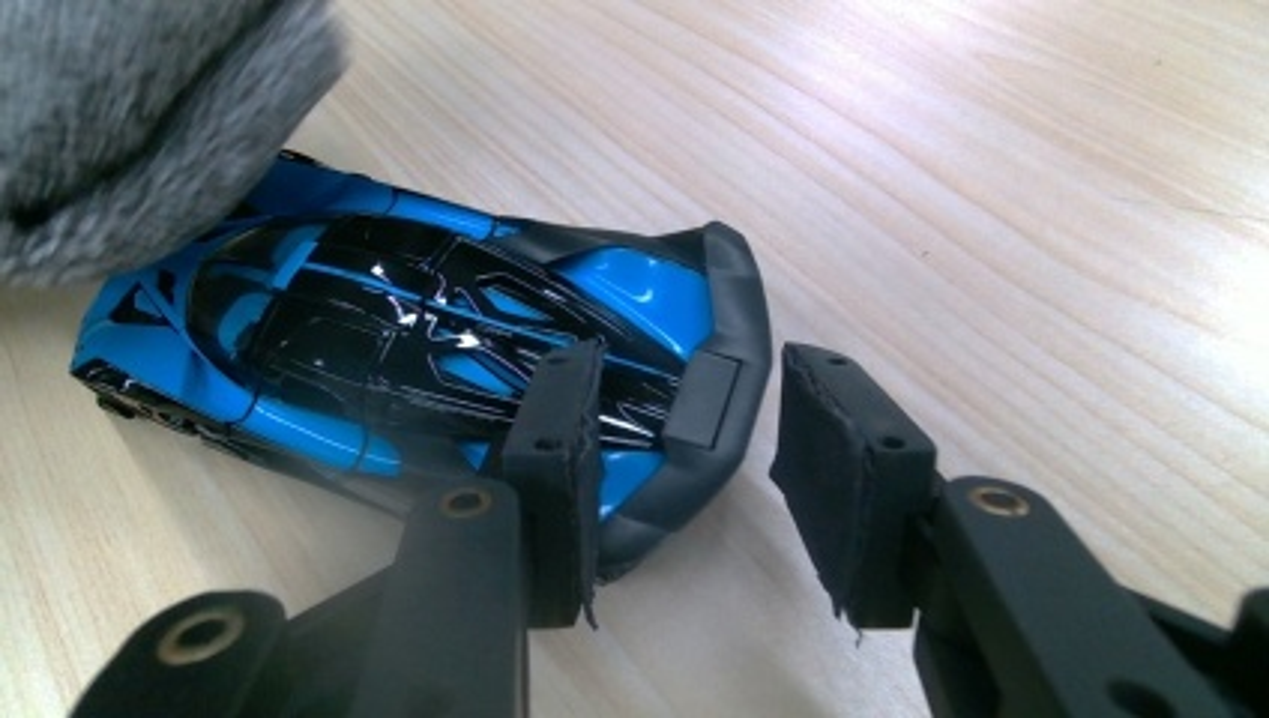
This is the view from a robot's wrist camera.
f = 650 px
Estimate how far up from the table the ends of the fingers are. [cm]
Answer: 2.7
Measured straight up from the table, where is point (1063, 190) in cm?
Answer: 0.0
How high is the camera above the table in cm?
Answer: 12.8
